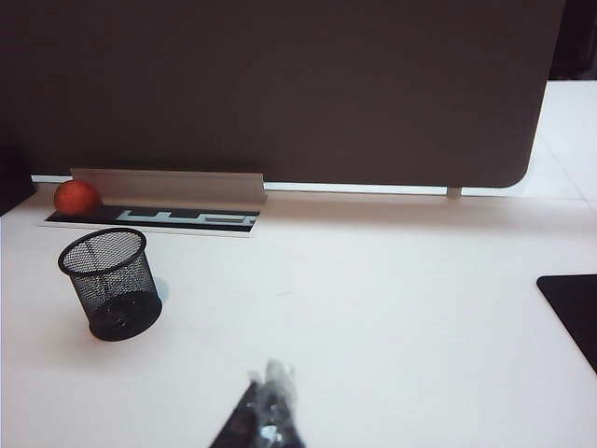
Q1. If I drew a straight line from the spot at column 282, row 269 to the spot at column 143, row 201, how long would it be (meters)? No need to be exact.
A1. approx. 0.35 m

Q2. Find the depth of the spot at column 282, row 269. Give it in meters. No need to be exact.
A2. approx. 0.58 m

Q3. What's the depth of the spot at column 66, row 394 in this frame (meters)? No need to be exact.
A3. approx. 0.43 m

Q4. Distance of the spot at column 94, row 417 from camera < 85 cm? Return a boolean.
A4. true

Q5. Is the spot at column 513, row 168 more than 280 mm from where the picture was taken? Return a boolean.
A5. true

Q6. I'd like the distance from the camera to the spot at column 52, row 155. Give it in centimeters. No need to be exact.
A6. approx. 81 cm

